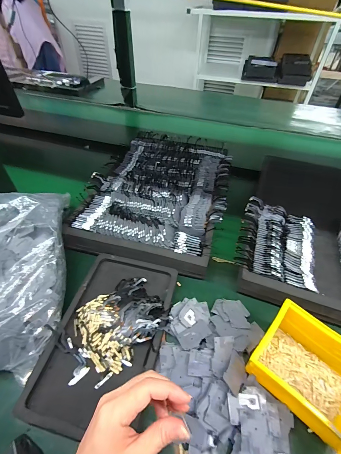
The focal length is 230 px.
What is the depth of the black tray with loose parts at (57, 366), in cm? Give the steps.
Edge pixels: (152, 264), (56, 433)
True size ≈ 29.3 cm
Apparent size = √((152 - 56)² + (433 - 264)²) = 194 px
Depth = focal length × true size / apparent size = 230 × 29.3 / 194 = 34.7 cm
